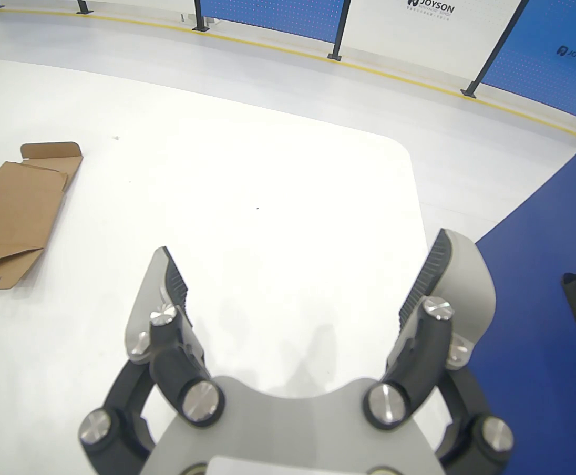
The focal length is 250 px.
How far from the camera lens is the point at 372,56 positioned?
2.474 metres

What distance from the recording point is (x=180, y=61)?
2077 millimetres

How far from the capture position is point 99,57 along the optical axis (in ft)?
6.429

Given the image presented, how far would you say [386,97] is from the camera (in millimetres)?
2175

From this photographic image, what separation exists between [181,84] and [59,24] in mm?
1985

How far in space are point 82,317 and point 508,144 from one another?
9.413 feet

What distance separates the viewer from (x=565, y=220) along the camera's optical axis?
0.807 ft

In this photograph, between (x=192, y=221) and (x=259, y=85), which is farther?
(x=259, y=85)

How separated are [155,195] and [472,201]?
1.779 meters

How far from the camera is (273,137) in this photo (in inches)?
16.67

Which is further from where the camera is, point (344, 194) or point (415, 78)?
point (415, 78)

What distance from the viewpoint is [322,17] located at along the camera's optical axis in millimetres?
2312

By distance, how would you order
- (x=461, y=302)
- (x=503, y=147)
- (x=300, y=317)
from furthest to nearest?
(x=503, y=147) > (x=300, y=317) > (x=461, y=302)

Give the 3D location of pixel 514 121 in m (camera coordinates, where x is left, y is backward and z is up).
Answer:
(-2.241, -2.309, 1.142)

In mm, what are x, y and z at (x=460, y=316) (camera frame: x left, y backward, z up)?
(-54, -77, -24)

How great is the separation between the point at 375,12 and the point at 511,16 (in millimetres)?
1172

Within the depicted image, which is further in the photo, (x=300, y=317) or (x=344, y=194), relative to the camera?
(x=344, y=194)

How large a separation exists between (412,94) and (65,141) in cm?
275.3

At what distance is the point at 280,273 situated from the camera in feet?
0.911

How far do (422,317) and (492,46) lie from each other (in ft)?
10.852

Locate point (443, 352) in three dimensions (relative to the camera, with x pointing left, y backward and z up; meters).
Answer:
(-0.043, -0.068, -0.031)

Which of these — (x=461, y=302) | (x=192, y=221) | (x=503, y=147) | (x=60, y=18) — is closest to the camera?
(x=461, y=302)
